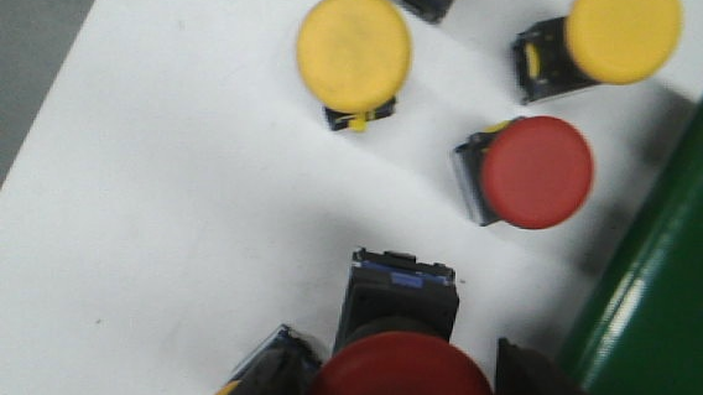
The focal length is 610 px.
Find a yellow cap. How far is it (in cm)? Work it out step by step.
Position in the image: (623, 30)
Endpoints: (566, 32), (680, 32)
Size in pixels = 680 - 566 = 114 px
Real size ~ 3.8 cm
Distance = focal length * real size / size in pixels = 610 * 3.8 / 114 = 20.3 cm
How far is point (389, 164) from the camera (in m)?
0.277
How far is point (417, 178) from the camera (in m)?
0.279
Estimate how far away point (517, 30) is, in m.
0.274
